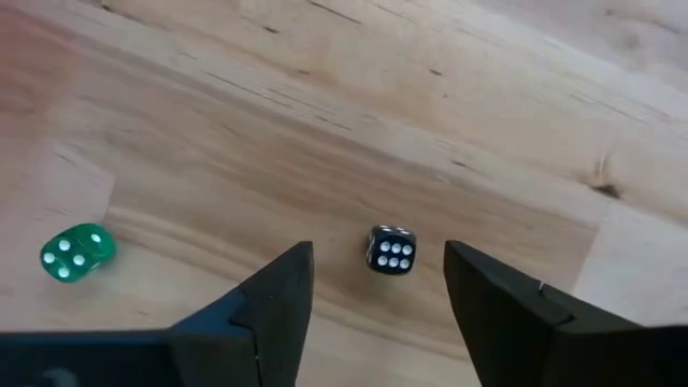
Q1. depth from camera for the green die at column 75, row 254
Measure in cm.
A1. It's 10.4 cm away.

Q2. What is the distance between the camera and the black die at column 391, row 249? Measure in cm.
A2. It's 11.2 cm away.

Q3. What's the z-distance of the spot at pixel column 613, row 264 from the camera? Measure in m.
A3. Roughly 0.129 m from the viewpoint.

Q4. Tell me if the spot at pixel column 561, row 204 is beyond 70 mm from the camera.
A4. yep

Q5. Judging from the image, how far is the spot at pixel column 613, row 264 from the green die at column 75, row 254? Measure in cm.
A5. 18.4 cm

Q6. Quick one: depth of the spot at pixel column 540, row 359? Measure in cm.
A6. I'd estimate 6.1 cm.

